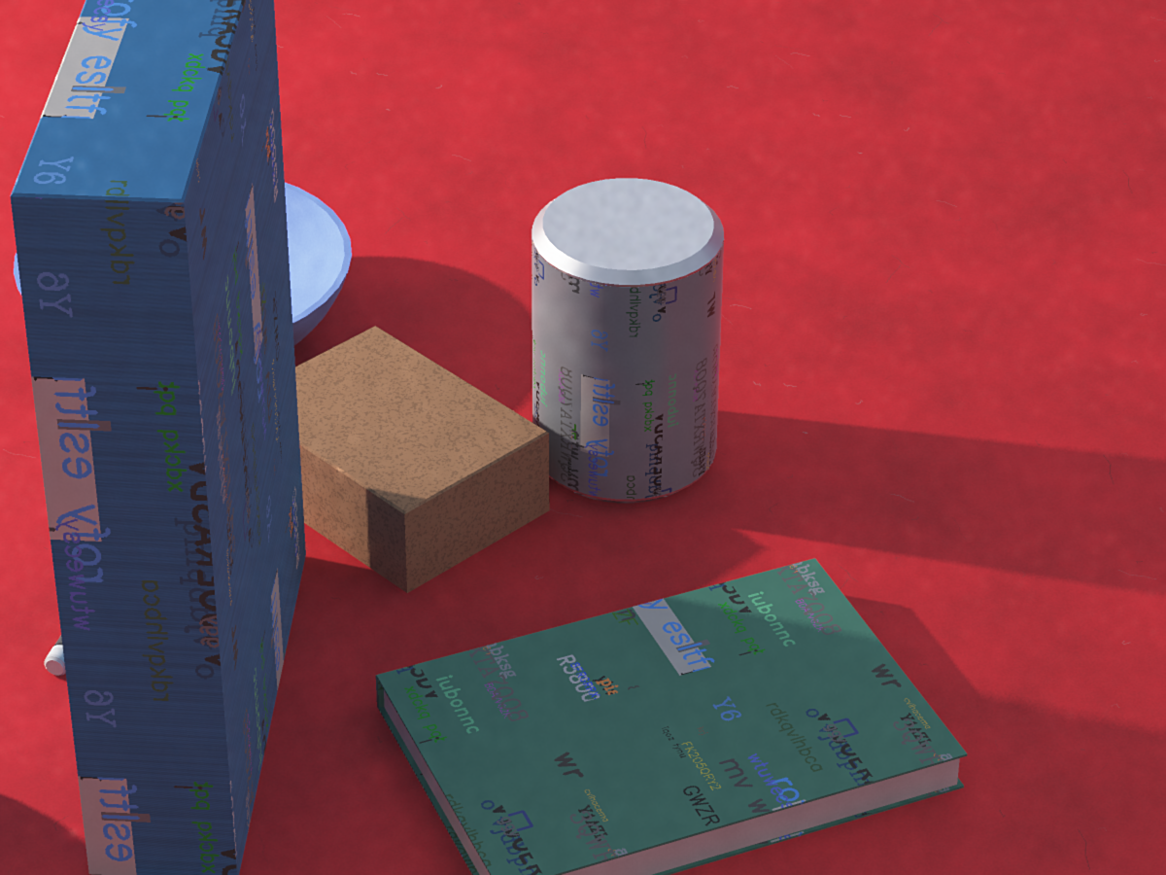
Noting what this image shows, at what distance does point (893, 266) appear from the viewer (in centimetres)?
141.5

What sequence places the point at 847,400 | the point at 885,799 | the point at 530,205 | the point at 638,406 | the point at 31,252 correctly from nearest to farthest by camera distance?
the point at 31,252 < the point at 885,799 < the point at 638,406 < the point at 847,400 < the point at 530,205

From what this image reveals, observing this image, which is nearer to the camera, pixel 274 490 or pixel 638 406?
pixel 274 490

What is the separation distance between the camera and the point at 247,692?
43.54 inches

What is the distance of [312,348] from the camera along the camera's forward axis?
136.2cm

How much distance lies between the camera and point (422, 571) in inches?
48.36

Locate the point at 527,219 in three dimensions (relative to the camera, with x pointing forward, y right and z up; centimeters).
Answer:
(144.5, -2.5, 9.8)

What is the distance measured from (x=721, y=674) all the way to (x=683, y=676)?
0.014 metres

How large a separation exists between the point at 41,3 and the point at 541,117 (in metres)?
0.273

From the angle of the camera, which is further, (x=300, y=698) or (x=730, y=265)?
(x=730, y=265)

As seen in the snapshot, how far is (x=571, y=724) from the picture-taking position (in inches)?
45.04

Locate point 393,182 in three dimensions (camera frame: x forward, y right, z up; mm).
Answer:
(1470, -87, 116)

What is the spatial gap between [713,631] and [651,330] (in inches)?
4.73

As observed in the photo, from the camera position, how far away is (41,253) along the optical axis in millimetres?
954

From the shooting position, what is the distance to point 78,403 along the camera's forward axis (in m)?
0.986

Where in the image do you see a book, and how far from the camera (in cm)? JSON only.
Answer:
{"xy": [668, 731], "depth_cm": 114.1}

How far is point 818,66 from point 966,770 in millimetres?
506

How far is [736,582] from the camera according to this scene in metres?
1.210
